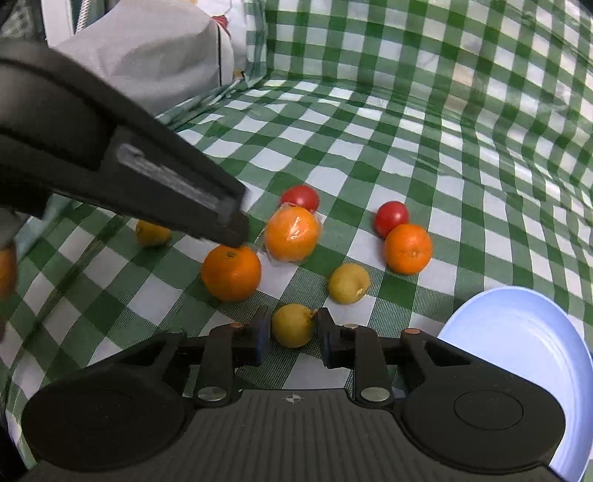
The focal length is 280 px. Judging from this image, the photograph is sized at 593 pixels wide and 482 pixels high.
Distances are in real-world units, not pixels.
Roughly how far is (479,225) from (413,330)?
204 mm

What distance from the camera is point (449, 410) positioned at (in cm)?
4.6

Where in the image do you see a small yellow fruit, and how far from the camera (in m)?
(293, 325), 0.135 m

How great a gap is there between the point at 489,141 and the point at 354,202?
29.7 centimetres

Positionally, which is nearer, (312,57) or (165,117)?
(165,117)

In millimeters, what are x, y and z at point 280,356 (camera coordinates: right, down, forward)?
(-8, 66, 161)

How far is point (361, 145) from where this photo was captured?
0.982 feet

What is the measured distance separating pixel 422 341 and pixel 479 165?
12.66 inches

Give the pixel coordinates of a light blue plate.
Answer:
[526, 341]

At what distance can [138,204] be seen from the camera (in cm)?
4.4

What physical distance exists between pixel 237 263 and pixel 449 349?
12.8cm

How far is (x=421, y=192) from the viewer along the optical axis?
0.841ft

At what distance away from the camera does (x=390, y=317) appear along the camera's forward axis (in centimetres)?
18.0

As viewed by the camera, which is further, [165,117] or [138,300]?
[165,117]

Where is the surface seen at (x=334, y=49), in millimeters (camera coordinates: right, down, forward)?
(66, -329, 370)

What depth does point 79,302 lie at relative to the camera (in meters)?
0.163

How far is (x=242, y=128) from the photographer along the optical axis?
12.33 inches

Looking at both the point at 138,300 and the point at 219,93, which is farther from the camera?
the point at 219,93

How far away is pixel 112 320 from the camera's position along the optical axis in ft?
0.524
